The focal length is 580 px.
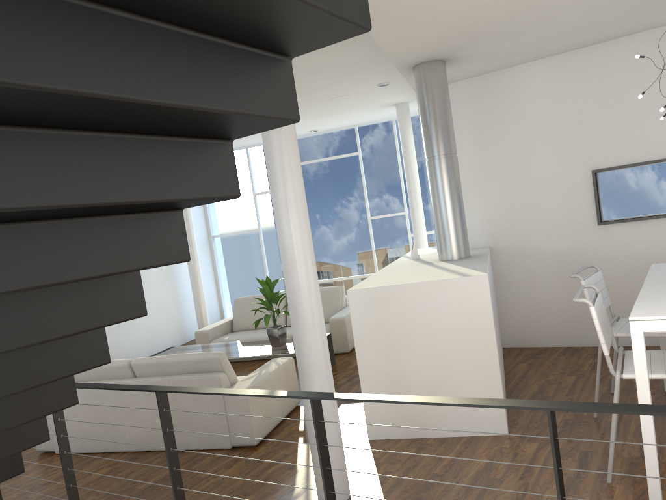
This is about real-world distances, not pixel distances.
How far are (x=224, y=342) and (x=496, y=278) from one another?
247 cm

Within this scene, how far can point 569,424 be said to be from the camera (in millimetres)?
3003

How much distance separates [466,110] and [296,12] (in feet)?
12.2

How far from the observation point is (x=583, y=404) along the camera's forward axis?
4.43 ft

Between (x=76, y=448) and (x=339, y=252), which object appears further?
(x=339, y=252)

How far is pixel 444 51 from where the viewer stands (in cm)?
371

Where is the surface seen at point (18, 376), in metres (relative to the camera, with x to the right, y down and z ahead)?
(-1.00, 0.35, 1.83)

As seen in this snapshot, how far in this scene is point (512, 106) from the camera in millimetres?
4463

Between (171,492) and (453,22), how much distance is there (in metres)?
2.88

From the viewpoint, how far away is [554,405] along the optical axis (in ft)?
4.50

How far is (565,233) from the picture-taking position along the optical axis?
4385mm

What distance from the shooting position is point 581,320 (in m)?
4.41

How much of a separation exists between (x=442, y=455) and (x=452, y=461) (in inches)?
3.8

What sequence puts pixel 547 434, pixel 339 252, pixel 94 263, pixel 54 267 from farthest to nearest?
pixel 339 252
pixel 547 434
pixel 94 263
pixel 54 267

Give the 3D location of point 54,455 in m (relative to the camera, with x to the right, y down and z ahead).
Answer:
(-1.80, 1.23, 3.73)

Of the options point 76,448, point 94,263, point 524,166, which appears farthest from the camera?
point 524,166

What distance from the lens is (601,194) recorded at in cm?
430

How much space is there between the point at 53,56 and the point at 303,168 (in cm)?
688

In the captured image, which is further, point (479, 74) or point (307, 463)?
point (479, 74)

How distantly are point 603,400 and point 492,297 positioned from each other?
2.75 feet

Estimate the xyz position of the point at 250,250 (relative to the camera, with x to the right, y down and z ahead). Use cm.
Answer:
(-116, -21, 810)

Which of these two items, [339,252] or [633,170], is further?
[339,252]

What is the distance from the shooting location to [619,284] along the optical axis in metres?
4.24
